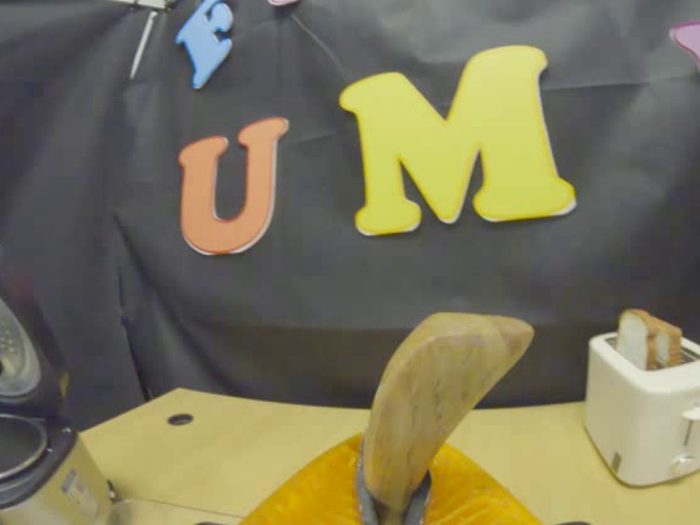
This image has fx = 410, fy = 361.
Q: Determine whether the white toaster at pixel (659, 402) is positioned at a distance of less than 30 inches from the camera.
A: yes
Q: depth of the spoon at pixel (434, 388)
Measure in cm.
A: 8.7 centimeters
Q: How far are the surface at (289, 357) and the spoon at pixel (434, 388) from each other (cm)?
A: 71.5 centimeters
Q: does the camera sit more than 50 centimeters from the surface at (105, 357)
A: yes
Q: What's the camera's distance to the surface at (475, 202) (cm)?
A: 56.9 centimeters
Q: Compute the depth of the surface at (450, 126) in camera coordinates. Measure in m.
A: 0.577 meters
